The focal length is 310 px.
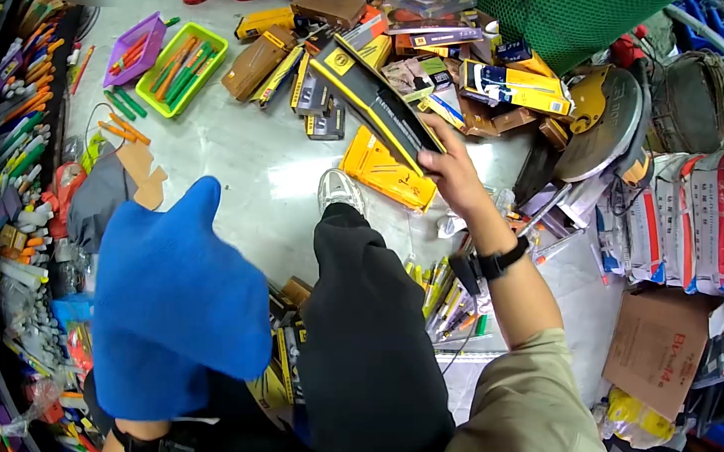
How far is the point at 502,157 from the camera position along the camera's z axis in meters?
0.869

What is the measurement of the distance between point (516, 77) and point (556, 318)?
1.852ft

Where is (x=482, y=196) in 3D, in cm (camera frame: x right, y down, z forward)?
(15.1, -3.6, 36.5)

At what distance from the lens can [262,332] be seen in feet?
0.973

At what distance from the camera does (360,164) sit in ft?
2.464

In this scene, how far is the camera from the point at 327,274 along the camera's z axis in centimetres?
44.1

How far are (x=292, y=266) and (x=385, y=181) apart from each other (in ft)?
1.046

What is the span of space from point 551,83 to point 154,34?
1.157 meters

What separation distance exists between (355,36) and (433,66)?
0.699ft

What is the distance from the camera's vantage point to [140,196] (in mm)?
733

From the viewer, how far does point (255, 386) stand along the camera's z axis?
0.633m

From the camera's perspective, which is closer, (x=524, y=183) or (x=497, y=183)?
(x=524, y=183)

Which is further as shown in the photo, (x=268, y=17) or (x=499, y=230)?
(x=268, y=17)

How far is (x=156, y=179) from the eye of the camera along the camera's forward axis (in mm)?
750

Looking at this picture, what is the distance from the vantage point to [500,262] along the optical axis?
1.268 feet

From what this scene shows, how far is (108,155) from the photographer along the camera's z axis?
71.9 centimetres

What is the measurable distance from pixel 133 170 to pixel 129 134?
0.432ft

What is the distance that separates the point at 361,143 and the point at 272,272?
394 mm

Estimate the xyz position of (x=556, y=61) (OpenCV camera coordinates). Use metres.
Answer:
(0.518, -0.413, 0.593)

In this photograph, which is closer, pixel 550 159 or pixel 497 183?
pixel 550 159

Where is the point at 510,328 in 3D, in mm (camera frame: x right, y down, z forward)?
(210, 144, 379)
